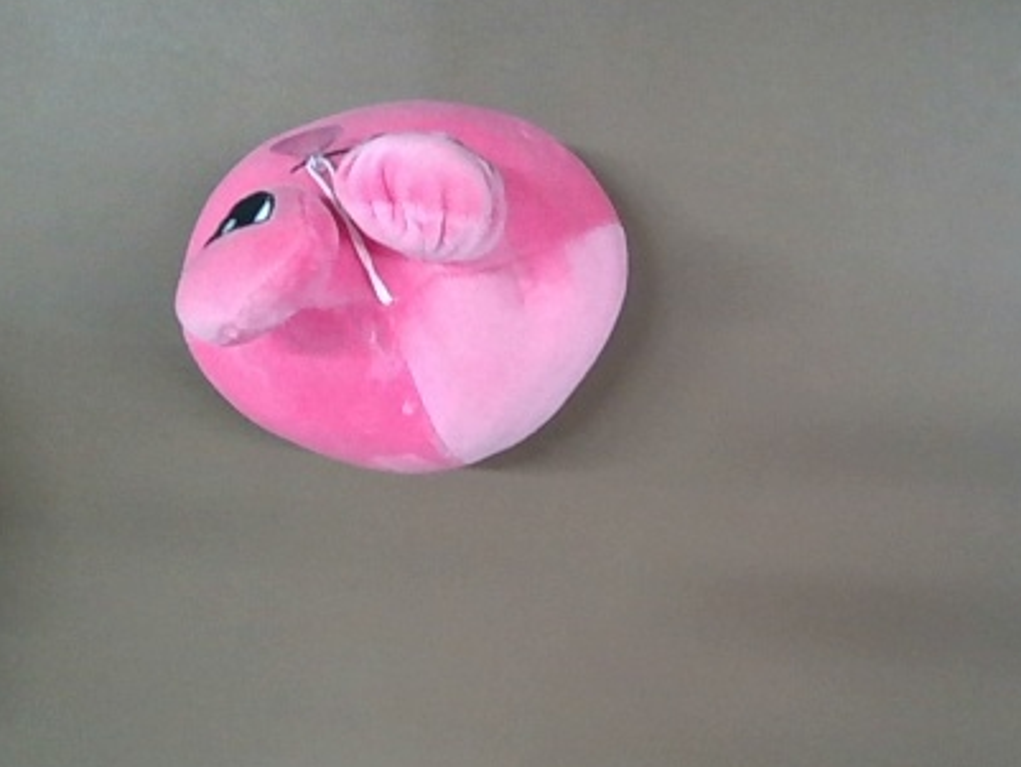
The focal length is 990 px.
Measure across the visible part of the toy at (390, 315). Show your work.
Physical span ~ 15.3 cm
Endpoints: (342, 460), (461, 105)
Span in the image = sqrt((461 - 342)**2 + (460 - 105)**2) = 374 px
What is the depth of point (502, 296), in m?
0.373
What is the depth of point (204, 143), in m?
0.471
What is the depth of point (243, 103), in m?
0.466
